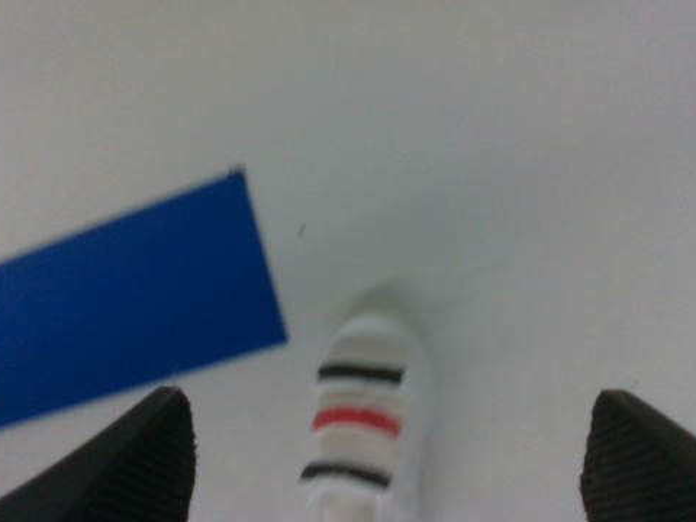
the depth at the dark blue mat seen at (121, 296)? No need to be exact.
In this image, the depth of the dark blue mat seen at (121, 296) is roughly 375 millimeters.
how about the spot at (300, 116), is it farther than 500 millimeters from the camera
Reply YES or NO.
NO
How far apart are the white shoe seen at (367, 413) and the dark blue mat seen at (121, 296) in real space, point to point? No need to be exact.
The distance separating the white shoe seen at (367, 413) and the dark blue mat seen at (121, 296) is roughly 175 millimeters.
Find how much deeper the spot at (270, 292) is than the spot at (557, 221) in this image. No need to be exact.
Along the optical axis, the spot at (270, 292) is offset behind the spot at (557, 221) by 45 millimeters.
